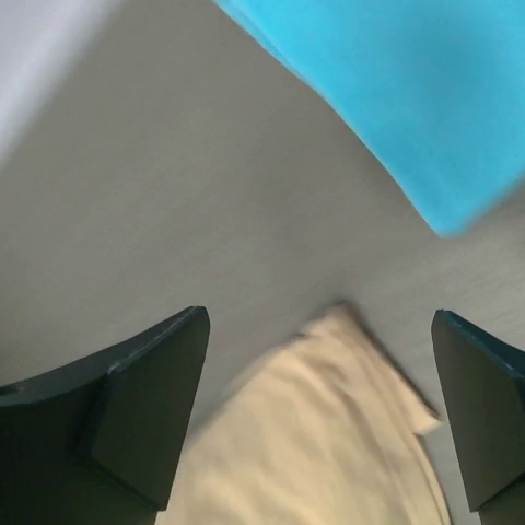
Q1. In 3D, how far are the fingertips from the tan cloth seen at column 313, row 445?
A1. 23.0 cm.

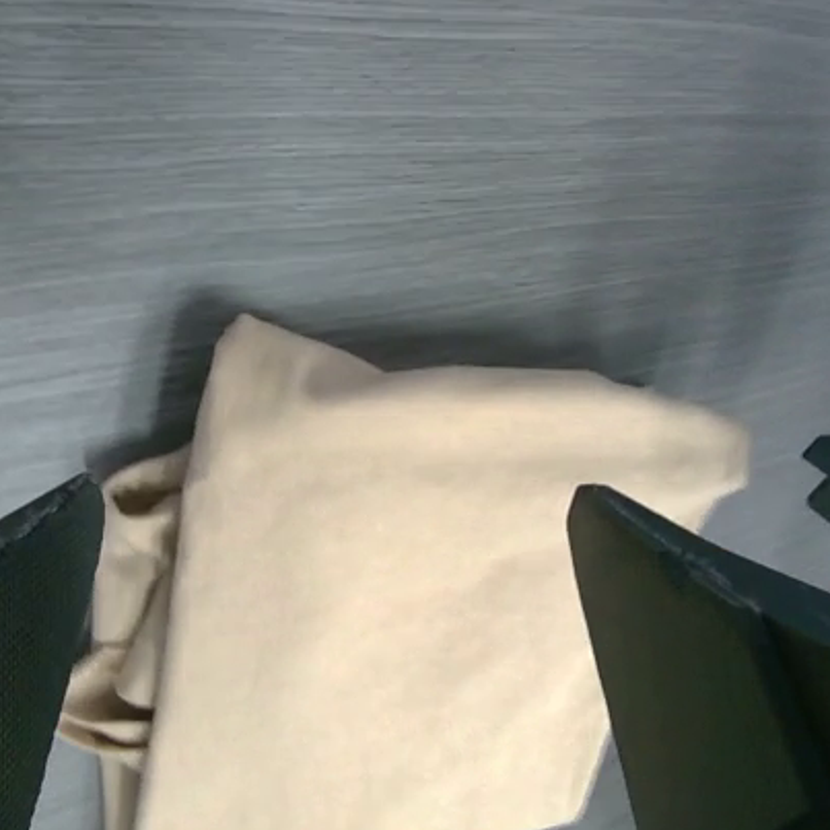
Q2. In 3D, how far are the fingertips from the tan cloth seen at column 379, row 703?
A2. 19.0 cm.

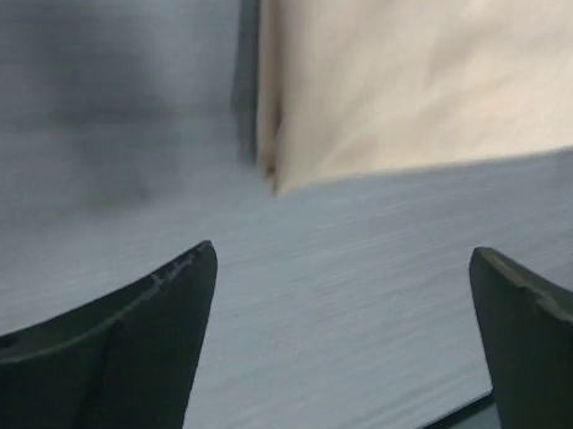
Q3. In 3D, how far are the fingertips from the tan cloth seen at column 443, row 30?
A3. 9.4 cm.

